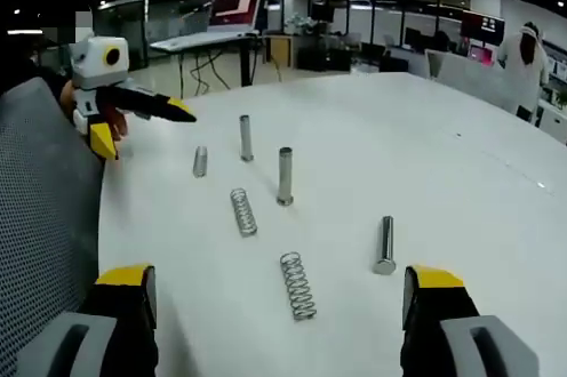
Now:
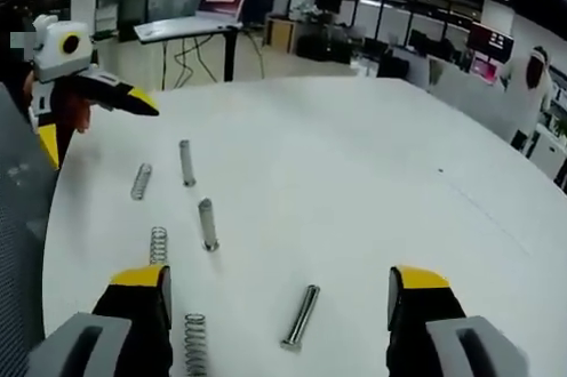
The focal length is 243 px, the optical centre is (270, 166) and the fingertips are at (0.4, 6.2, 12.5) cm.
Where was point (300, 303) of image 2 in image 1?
[379, 231]
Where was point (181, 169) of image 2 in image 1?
[240, 144]
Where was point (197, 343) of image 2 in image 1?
[299, 280]
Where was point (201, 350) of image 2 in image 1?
[304, 286]
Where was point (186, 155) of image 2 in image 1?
[246, 130]
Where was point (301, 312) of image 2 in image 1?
[384, 235]
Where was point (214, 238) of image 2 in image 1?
[288, 193]
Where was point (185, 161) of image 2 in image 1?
[245, 136]
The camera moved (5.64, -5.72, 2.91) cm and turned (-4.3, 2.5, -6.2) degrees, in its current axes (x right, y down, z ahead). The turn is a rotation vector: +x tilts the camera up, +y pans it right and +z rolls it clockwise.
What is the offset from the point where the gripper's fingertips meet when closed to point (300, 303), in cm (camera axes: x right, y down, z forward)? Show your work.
In image 1: (379, 231)
Lens distortion: too large to triangulate
Depth by eye ≈ 17.6 cm
Right of the camera ≈ 2.4 cm
Down from the camera ≈ 11.3 cm
From the fingertips = (right, down, depth) − fingertips = (2.4, 11.3, 17.6) − (0.4, 6.2, 12.5) = (2.0, 5.1, 5.1) cm
Would closing now pinch that exact spot? no
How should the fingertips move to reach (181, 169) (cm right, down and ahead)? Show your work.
In image 1: (240, 144)
Lens distortion: too large to triangulate
Depth by eye ≈ 30.1 cm
Right of the camera ≈ -11.7 cm
Down from the camera ≈ 0.4 cm
From the fingertips = (right, down, depth) − fingertips = (-11.7, 0.4, 30.1) − (0.4, 6.2, 12.5) = (-12.1, -5.8, 17.6) cm
Would closing now pinch that exact spot? no
